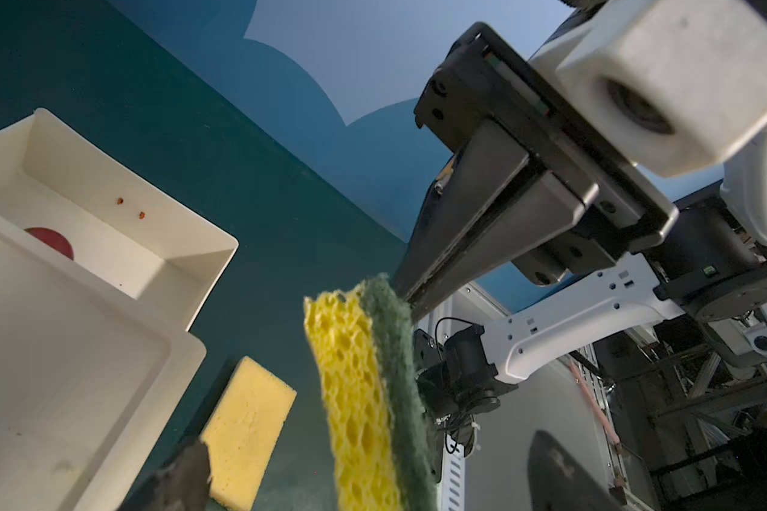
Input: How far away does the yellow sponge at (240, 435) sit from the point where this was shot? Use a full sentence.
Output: Measured from the camera, the yellow sponge at (240, 435) is 0.376 meters away.
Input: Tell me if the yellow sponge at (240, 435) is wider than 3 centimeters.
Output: Yep.
